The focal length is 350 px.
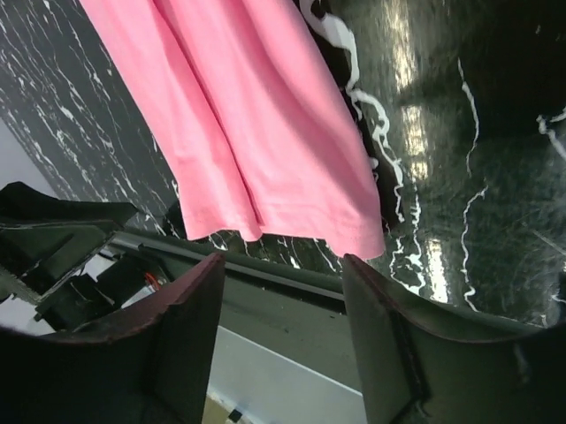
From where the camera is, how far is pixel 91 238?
28.9 centimetres

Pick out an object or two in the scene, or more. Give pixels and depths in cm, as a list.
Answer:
- pink hem [292,190]: 23.7 cm

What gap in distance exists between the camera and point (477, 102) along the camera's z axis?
0.145m

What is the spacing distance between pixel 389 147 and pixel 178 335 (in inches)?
5.62

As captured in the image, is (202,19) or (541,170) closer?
(541,170)

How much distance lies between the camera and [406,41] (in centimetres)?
14.9

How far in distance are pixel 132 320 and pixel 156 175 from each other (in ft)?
1.035

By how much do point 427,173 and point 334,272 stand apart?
0.123 m

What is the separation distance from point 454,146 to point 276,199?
0.412 feet

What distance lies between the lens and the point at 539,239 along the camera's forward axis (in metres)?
0.162

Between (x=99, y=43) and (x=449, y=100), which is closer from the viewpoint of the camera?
(x=449, y=100)

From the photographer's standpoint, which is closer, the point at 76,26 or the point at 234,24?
the point at 234,24

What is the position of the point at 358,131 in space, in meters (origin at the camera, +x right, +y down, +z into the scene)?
(0.038, -0.045, 0.185)

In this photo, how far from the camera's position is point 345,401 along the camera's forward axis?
1.305ft

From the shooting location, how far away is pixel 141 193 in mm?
423

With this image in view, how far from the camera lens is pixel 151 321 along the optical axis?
77 mm

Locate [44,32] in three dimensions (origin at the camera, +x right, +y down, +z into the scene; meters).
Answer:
(-0.240, -0.183, 0.340)

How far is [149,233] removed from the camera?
492 millimetres
